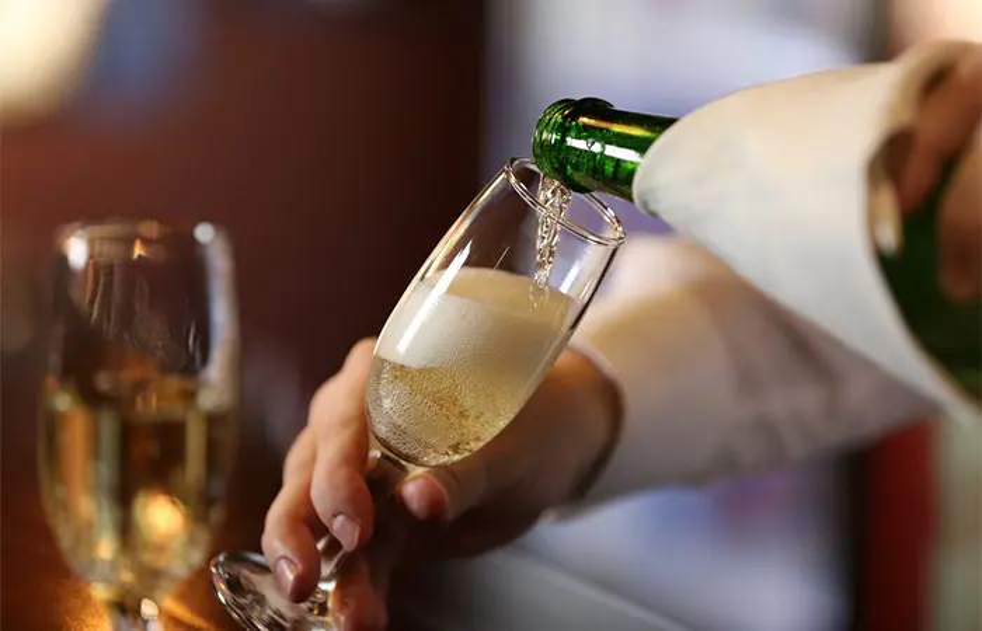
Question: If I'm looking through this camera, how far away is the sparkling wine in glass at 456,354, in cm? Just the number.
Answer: 58.5

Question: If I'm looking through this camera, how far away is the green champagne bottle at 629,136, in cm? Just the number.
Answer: 56.1

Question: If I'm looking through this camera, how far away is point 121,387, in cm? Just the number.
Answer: 64.8

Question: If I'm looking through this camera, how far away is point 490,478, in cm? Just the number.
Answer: 67.5

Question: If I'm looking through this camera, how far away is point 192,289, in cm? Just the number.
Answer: 65.2

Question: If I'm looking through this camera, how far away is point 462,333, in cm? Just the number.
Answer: 58.6

